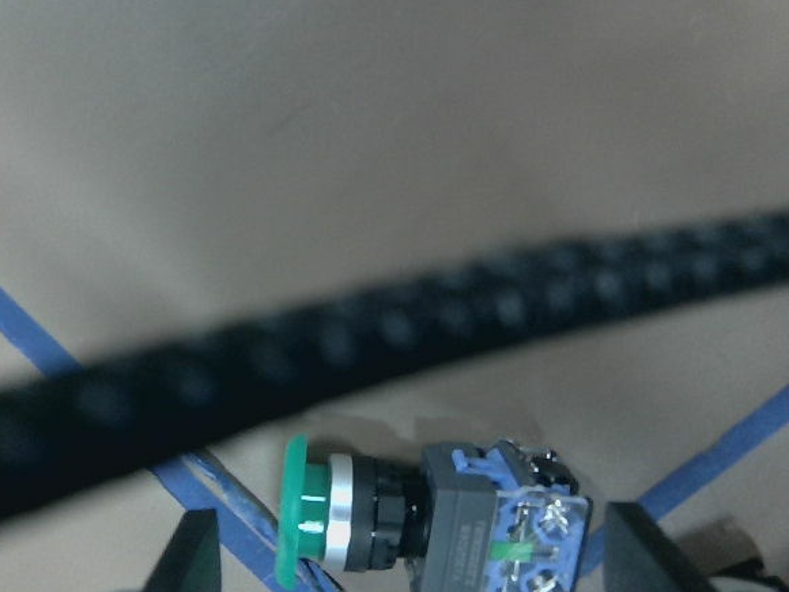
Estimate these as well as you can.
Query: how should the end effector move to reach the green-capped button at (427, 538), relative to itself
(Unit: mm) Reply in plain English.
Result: Estimate: 6 mm to the right, 6 mm down and 2 mm forward.
